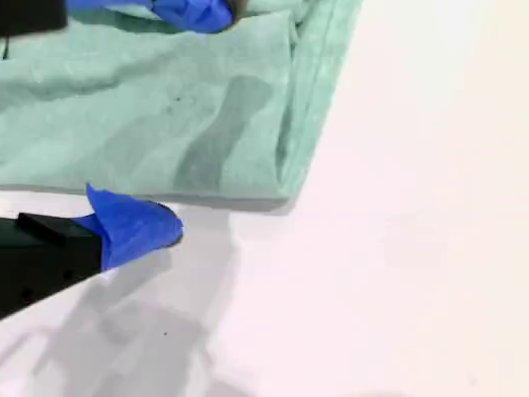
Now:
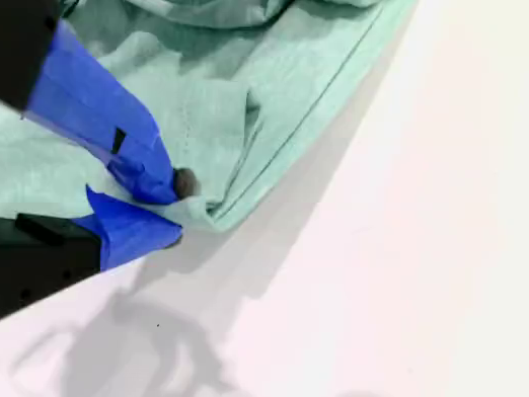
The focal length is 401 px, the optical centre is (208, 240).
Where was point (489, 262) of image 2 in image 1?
out of view
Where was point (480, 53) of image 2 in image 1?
[516, 47]
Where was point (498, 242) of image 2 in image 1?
out of view
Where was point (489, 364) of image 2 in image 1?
out of view
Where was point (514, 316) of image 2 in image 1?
out of view
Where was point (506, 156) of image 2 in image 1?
out of view
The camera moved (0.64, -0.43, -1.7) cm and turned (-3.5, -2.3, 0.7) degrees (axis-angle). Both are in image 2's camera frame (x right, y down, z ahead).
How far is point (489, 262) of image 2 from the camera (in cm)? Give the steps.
In image 1: out of view, so can't triangulate
Estimated depth ≈ 10.6 cm
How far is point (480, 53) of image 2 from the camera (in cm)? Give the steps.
In image 1: (516, 47)
Lens distortion: small
Without the rotation = (516, 47) rotated by (3.5, 2.3, -0.7) degrees = (551, 5)
Shift in x = 551 - 480 = 71 px
Pixels from centre = 551 - 208 = 343 px
Depth = (focal length * move right - pixels from centre * move ahead) / shift = (401 * 0.64 - 343 * (-1.7)) / 71 = (256.64 - (-583.1)) / 71 = 839.74 / 71 = 11.8 cm
